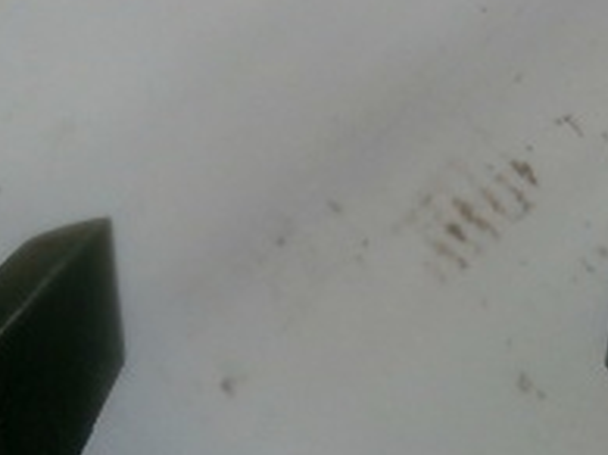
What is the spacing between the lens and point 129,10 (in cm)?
35.1

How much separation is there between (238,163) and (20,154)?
113 mm

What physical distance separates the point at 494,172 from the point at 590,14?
3.73 inches

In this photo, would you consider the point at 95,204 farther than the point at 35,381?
Yes

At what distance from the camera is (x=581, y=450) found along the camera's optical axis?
0.321 meters

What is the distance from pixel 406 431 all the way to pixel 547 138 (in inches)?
6.28

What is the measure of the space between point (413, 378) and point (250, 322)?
0.084m

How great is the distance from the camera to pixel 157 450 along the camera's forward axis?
1.082 ft

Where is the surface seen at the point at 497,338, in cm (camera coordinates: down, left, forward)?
(5.4, -9.4, 32.8)

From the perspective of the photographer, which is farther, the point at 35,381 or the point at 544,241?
the point at 544,241

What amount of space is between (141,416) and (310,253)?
0.378 feet

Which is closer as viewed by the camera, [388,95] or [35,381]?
[35,381]

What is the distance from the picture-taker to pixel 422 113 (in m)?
0.340

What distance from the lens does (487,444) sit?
1.062 feet

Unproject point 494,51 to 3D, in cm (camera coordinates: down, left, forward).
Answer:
(-8.8, -9.5, 34.1)

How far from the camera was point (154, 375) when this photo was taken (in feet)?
1.093

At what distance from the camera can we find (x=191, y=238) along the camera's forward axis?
0.339 metres

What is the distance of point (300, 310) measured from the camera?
1.093 ft

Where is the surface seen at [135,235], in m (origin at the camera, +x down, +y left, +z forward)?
(0.004, 0.085, 0.340)

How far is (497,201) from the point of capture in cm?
33.4

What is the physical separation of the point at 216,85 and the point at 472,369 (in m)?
0.190
